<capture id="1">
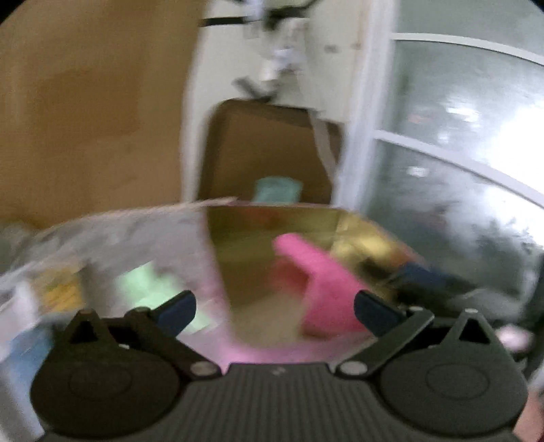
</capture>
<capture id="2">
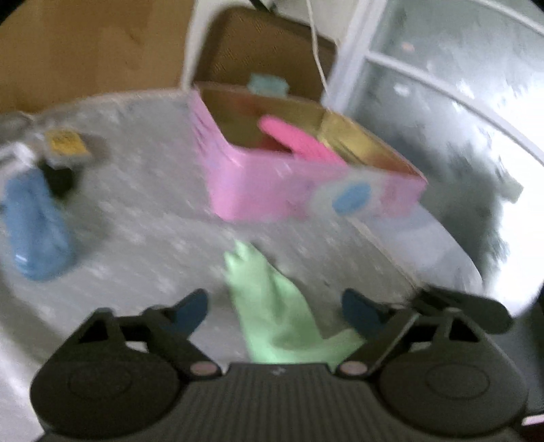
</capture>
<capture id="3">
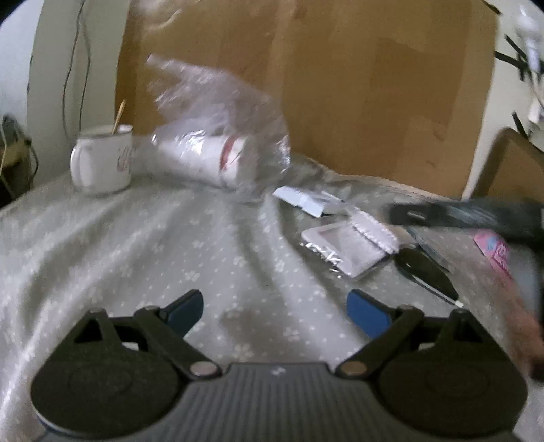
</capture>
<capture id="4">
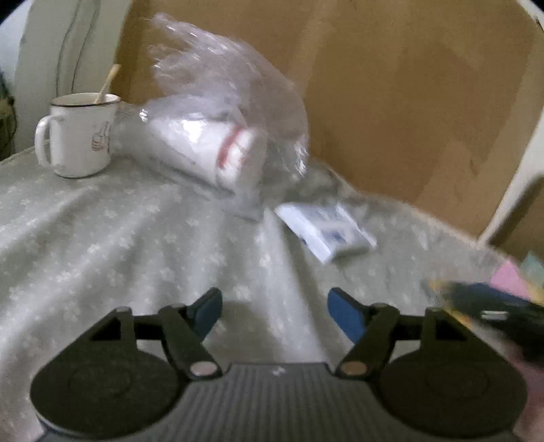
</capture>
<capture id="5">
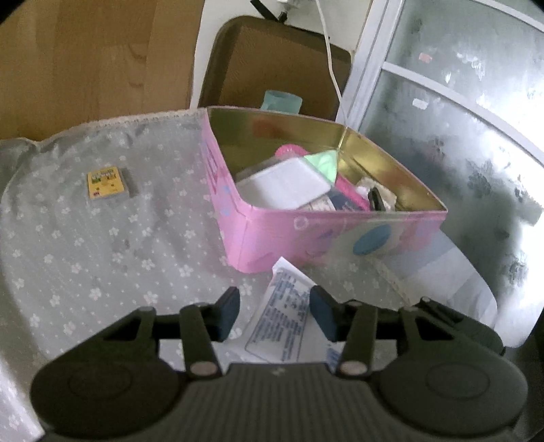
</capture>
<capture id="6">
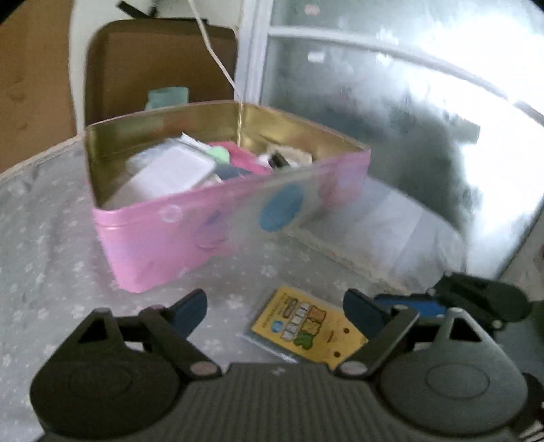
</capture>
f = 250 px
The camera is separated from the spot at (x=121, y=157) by 13.2 inches.
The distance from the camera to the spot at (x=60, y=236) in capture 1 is 12.0 inches.
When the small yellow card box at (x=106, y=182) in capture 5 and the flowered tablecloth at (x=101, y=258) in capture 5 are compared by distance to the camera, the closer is the flowered tablecloth.
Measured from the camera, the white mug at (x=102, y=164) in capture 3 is 9.5 inches away.
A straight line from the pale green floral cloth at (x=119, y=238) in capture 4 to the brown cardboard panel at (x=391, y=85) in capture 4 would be 13.9 inches long.
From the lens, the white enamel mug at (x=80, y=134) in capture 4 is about 6.8 inches away.
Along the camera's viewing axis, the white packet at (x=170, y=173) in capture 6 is 8.1 inches out.
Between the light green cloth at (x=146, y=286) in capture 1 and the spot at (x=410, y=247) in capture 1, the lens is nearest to the light green cloth at (x=146, y=286) in capture 1.
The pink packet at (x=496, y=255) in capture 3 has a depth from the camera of 11.3 inches.
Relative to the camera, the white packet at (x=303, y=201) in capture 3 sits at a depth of 11.2 inches.
